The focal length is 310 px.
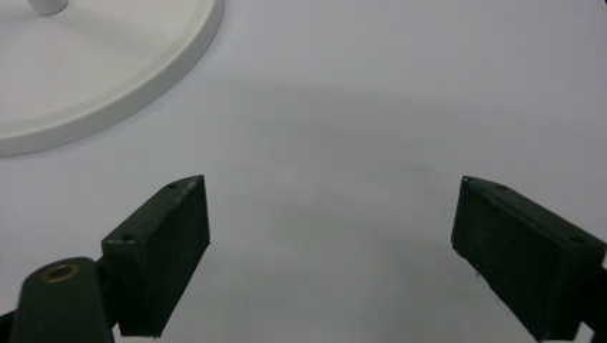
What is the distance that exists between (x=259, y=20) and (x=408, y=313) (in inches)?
6.79

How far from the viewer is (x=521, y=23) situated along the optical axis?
0.588 ft

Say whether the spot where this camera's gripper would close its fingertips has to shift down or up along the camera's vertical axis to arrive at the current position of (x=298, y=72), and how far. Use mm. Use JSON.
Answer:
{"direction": "up", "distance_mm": 59}

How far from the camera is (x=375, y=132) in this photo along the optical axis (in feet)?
0.475

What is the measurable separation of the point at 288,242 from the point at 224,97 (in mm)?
82

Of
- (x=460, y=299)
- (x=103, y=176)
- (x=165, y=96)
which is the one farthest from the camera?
(x=165, y=96)

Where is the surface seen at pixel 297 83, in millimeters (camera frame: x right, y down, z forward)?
(-3, -45, 161)

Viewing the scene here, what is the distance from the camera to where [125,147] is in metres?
0.144

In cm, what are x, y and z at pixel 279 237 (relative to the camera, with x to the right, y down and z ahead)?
(-0.9, 2.6, 12.2)

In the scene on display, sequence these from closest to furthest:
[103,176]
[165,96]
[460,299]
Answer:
1. [460,299]
2. [103,176]
3. [165,96]

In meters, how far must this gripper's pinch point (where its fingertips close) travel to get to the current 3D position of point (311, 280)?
0.034

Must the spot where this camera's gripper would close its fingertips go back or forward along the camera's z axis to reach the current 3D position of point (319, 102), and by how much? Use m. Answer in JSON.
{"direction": "forward", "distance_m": 0.042}

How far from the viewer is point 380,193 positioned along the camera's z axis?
0.427 feet

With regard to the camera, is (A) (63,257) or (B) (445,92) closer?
(A) (63,257)

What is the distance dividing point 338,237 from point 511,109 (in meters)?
0.107

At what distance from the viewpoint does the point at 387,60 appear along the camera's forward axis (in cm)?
16.7

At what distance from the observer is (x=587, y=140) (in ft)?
0.459

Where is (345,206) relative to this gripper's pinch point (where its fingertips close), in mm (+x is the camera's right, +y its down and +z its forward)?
(9, 8, 15)

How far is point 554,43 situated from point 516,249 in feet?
0.533

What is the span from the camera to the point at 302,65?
16.7cm

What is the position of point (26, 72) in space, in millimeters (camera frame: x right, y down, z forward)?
(-144, -52, 161)

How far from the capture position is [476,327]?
0.105m

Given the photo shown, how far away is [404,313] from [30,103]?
0.626 ft

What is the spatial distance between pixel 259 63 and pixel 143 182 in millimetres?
85

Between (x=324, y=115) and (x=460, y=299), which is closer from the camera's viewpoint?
(x=460, y=299)

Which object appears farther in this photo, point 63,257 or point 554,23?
point 554,23

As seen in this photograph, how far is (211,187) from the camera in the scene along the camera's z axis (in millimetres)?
133
